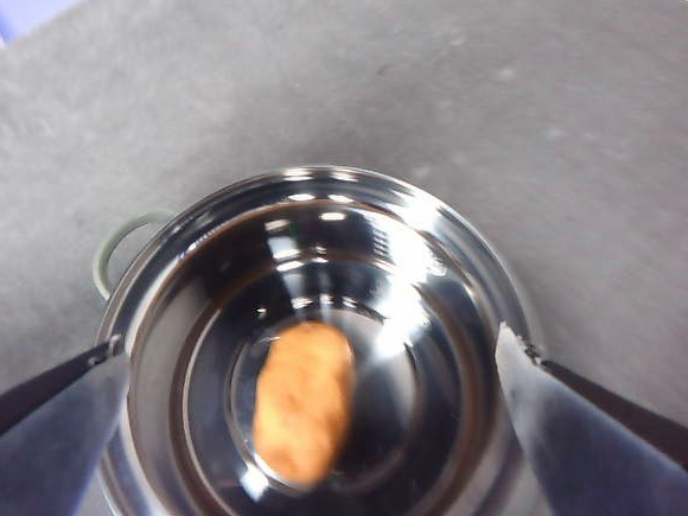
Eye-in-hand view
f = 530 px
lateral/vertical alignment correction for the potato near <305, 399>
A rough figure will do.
left by 7 mm; down by 115 mm
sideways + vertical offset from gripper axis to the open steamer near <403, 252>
right by 54 mm; down by 49 mm
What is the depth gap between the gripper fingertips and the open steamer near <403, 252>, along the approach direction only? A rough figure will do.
192 mm
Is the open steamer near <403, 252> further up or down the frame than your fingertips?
up
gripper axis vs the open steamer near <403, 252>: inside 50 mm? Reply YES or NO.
NO
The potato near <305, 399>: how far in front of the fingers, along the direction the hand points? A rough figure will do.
134 mm
